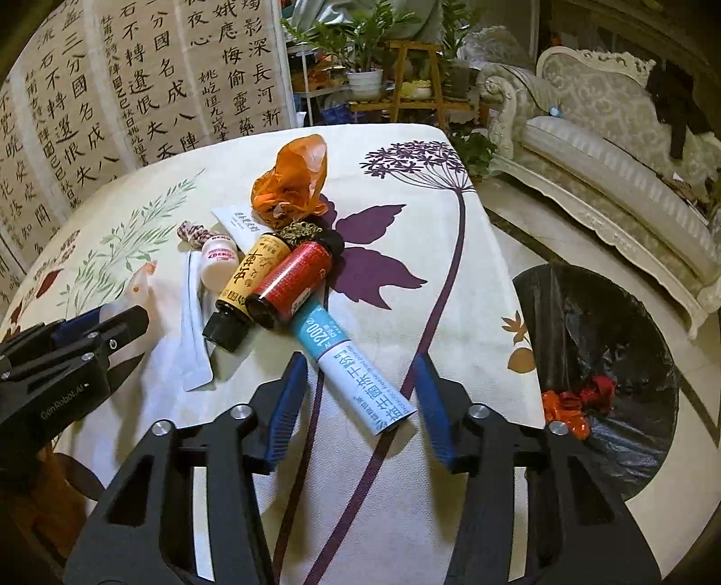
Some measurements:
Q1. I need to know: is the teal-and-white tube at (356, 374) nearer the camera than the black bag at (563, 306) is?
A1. Yes

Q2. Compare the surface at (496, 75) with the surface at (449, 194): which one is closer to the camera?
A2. The surface at (449, 194)

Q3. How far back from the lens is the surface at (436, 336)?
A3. 13.3 cm

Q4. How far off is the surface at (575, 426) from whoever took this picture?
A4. 18.8 cm

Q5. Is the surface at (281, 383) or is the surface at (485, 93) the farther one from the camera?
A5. The surface at (485, 93)

